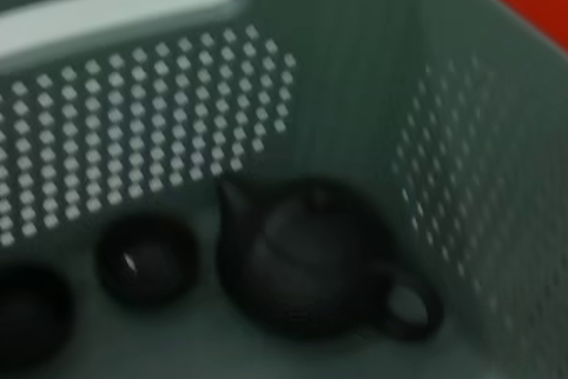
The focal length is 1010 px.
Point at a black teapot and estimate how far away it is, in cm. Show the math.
Location: (308, 266)
Opposite edges: (329, 337), (332, 181)
Size in pixels = sqrt((332 - 329)**2 + (337 - 181)**2) = 156 px
Physical size ~ 6.7 cm
Depth = focal length * physical size / size in pixels = 1010 * 6.7 / 156 = 43.4 cm
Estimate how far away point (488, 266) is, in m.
0.432
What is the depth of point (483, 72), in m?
0.401
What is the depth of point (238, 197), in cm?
45.4
